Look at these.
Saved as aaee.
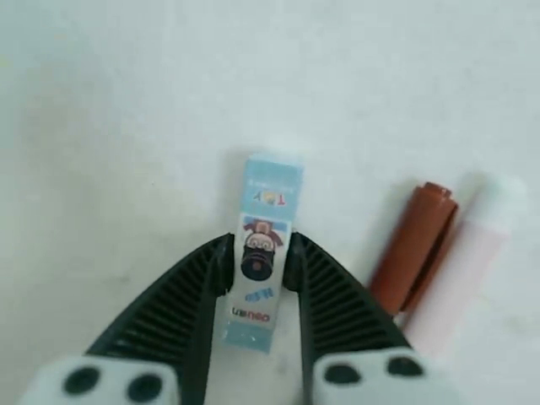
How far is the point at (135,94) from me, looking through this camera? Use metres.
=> I'd estimate 0.145 m.
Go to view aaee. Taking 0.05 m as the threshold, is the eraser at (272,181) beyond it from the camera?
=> yes
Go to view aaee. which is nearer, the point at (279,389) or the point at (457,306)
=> Going with the point at (457,306).
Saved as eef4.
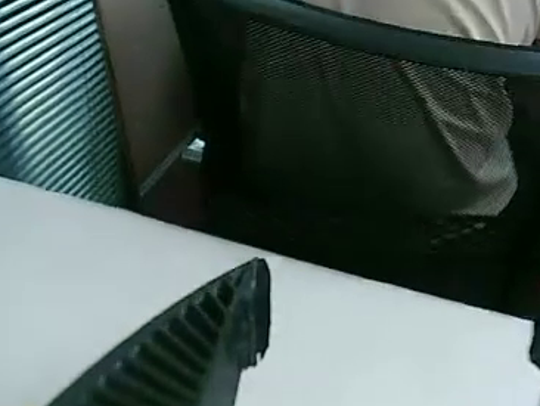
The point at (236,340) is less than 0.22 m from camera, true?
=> yes
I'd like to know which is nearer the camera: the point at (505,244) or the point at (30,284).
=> The point at (30,284), by the look of it.
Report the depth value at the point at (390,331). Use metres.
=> About 0.509 m from the camera.
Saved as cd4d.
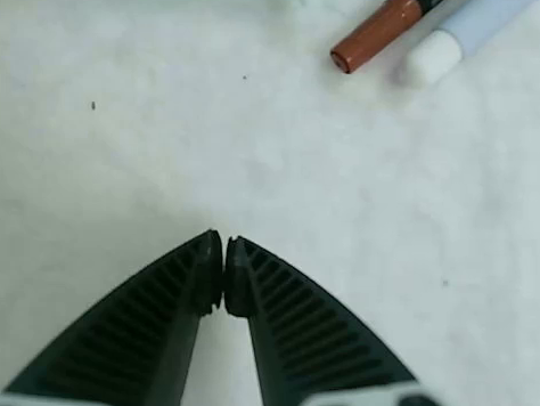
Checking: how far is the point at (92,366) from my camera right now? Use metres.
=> Roughly 0.090 m from the viewpoint.
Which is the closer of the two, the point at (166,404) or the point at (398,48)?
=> The nearer one is the point at (166,404).
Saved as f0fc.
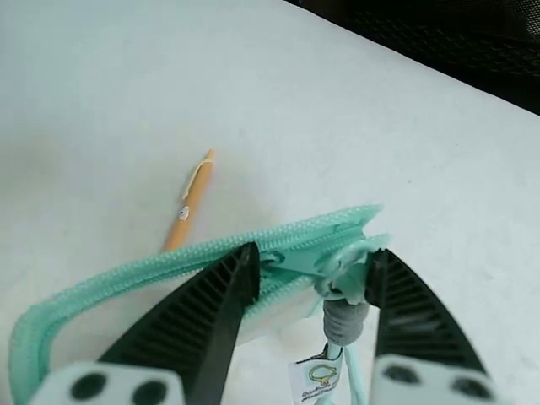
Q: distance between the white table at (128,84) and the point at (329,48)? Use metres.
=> Around 0.189 m.
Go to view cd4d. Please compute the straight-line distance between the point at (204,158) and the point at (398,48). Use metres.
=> The distance is about 0.068 m.
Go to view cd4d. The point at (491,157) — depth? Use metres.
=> The depth is 0.154 m.
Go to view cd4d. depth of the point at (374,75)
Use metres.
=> It's roughly 0.155 m from the lens.
